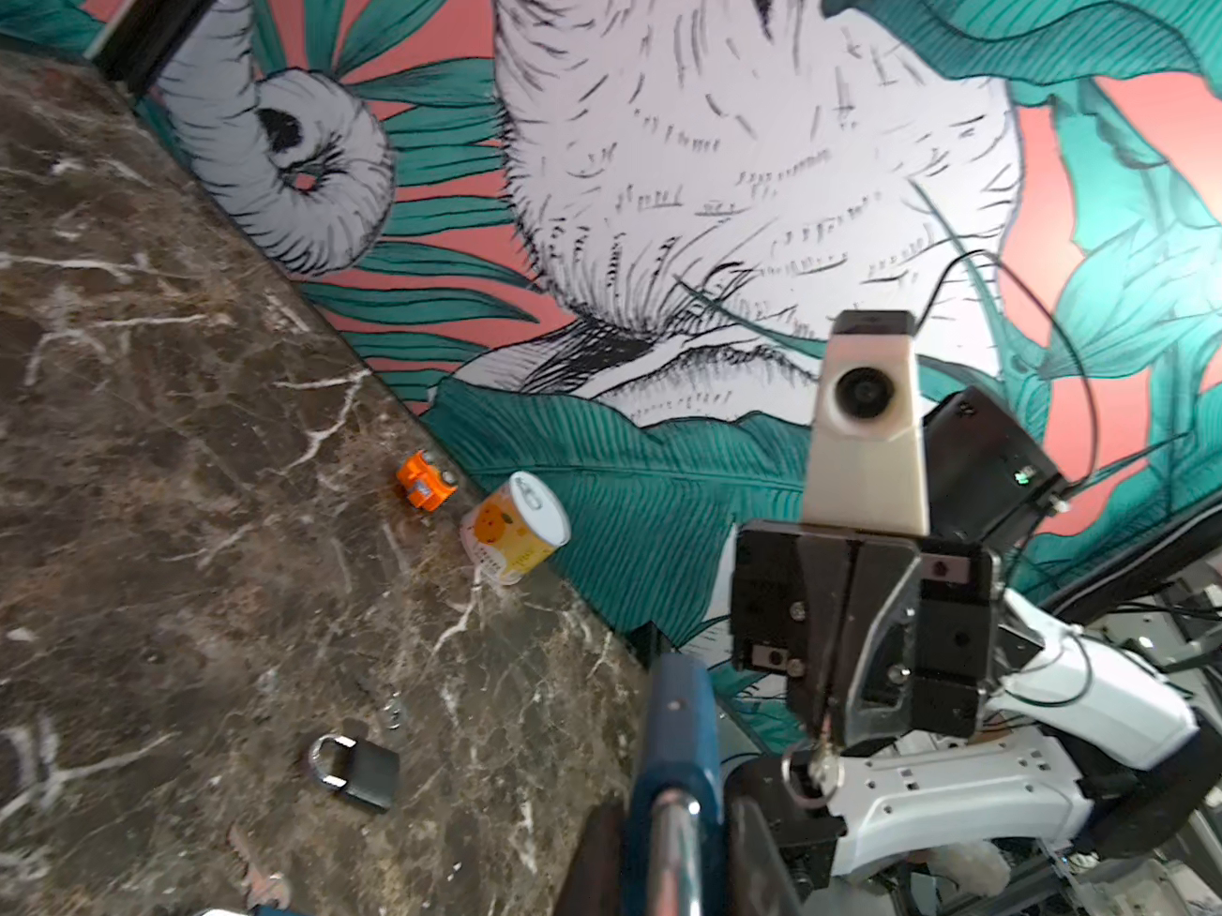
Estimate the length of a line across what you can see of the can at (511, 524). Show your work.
Actual span ~ 7.0 cm
Edges: (486, 498), (544, 559)
Span in pixels = sqrt((544 - 486)**2 + (559 - 498)**2) = 84 px
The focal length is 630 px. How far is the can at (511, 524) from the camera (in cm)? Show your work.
Depth = focal length * actual span / span in pixels = 630 * 7.0 / 84 = 52.5 cm
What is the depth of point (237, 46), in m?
0.576
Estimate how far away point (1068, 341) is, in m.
0.650
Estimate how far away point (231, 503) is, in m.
0.386
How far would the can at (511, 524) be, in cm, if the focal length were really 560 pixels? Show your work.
Depth = focal length * actual span / span in pixels = 560 * 7.0 / 84 = 46.7 cm
